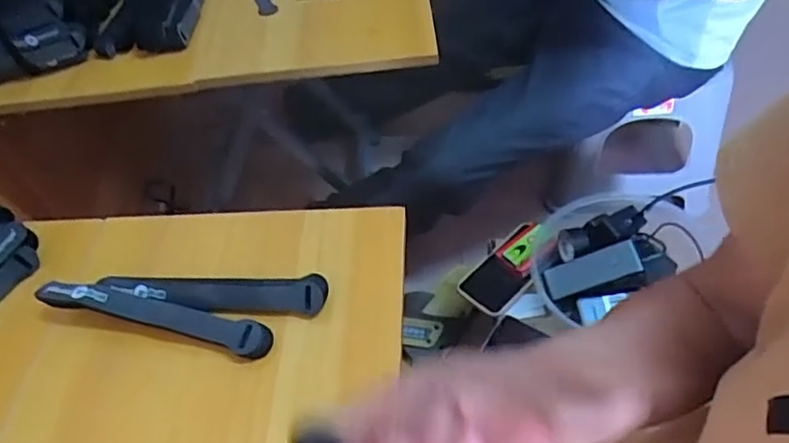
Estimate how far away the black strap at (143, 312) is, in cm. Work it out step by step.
Edge pixels: (41, 286), (272, 345)
Real size ≈ 19.4 cm
Size in the image = √((272 - 41)² + (345 - 286)²) = 238 px
Focal length ≈ 590 px
Depth = focal length · real size / size in the image = 590 · 19.4 / 238 = 48.1 cm
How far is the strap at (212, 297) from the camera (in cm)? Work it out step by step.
Edge pixels: (101, 285), (326, 280)
Real size ≈ 18.9 cm
Size in the image = √((326 - 101)² + (285 - 280)²) = 225 px
Depth = focal length · real size / size in the image = 590 · 18.9 / 225 = 49.6 cm
